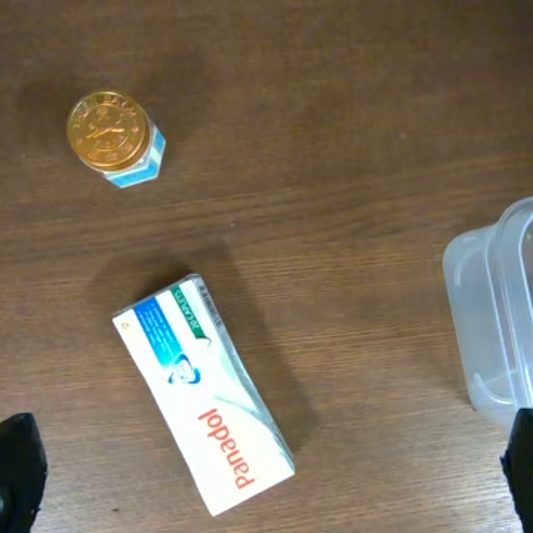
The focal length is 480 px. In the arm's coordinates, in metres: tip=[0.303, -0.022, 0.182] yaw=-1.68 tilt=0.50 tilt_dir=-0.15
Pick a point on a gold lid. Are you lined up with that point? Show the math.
Gold lid: at (108, 123)
Where the gripper would land: (270, 339)
Gap right in the picture ≈ -0.080 m
Gap up in the picture ≈ 0.110 m
Picture right, in the arm's axes = (cos(yaw), sin(yaw)) = (cos(-1.68), sin(-1.68)) = (-0.109, -0.994)
Picture up, in the arm's axes = (-sin(yaw), cos(yaw)) = (0.994, -0.109)
Move = gap right × picture right + gap up × picture up = -0.080 × (-0.109, -0.994) + 0.110 × (0.994, -0.109) = (0.118, 0.068) m
New position = tip + move = (0.303, -0.022) + (0.118, 0.068) = (0.421, 0.046) m
Distance to move = √(0.118² + 0.068²) = 0.136 m
Lined up (within 0.02 m)? 0.136 ≥ 0.02, so no
